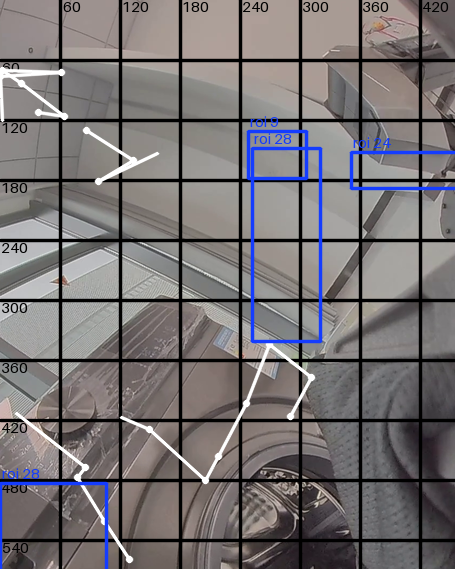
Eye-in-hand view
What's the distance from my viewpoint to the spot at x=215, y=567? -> The spot at x=215, y=567 sits about 0.16 metres away.
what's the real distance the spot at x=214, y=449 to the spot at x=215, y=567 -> I'd say 0.13 metres.
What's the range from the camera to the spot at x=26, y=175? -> I'd estimate 2.13 metres.
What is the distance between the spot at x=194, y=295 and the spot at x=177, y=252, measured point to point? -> approx 0.38 metres
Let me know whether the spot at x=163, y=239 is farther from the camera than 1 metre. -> Yep.
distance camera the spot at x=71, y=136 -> About 2.50 metres.
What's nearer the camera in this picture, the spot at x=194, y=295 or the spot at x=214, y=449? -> Pretty sure it's the spot at x=214, y=449.
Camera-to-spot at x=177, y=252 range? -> It's roughly 2.31 metres from the lens.
